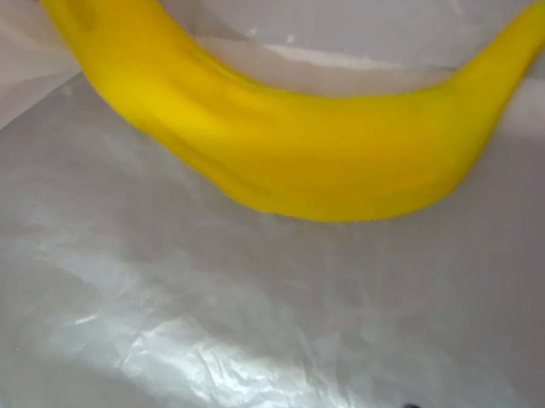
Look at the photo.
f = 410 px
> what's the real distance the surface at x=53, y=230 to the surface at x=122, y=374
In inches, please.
2.3 in
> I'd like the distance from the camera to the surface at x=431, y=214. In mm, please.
127 mm
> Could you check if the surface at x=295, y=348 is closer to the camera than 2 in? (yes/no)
No
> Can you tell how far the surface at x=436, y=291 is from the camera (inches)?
5.1 in
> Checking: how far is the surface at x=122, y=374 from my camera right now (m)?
0.149 m
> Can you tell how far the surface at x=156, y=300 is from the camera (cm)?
14.3 cm
